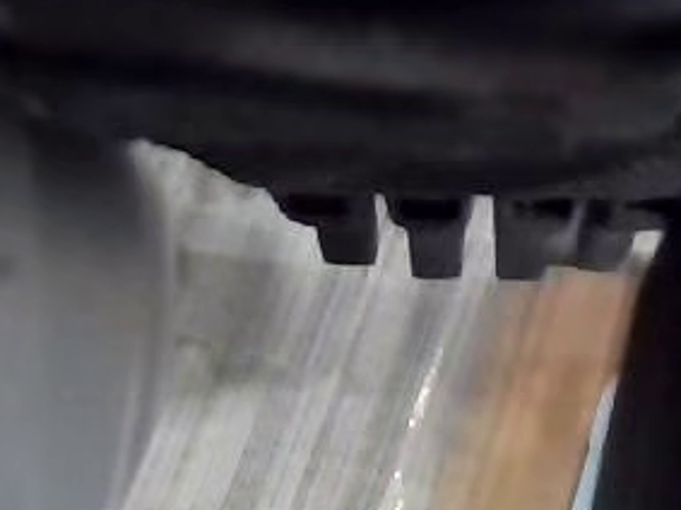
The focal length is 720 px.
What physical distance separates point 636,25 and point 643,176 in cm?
2.3

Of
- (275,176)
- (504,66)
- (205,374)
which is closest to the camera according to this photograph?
(504,66)

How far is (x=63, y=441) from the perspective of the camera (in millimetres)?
93

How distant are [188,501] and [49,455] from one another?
646 mm

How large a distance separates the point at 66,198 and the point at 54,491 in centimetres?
3.6

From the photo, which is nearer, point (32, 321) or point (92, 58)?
point (92, 58)

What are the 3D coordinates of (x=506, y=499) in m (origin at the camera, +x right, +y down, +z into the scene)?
(0.156, 0.233, 0.652)

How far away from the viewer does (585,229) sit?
0.330 ft

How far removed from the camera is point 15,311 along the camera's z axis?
0.270 ft

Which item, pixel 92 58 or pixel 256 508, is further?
pixel 256 508

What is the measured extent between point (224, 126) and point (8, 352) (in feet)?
0.121

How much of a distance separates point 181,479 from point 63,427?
0.639 m

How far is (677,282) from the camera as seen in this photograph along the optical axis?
0.054 meters

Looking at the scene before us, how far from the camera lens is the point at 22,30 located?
5.7 centimetres

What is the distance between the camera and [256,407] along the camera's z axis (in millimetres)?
713

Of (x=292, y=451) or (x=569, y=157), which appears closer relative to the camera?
(x=569, y=157)

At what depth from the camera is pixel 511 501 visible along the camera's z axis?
64.3 cm

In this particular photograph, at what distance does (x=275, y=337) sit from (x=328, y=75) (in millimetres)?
673

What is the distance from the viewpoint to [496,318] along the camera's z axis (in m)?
0.761

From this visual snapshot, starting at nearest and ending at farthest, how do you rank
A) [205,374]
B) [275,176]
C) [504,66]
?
[504,66]
[275,176]
[205,374]

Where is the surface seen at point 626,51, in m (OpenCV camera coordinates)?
(0.020, -0.014, 0.048)

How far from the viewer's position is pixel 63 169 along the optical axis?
86 mm

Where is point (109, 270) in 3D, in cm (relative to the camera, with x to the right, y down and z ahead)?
(-2.7, 0.2, 9.2)
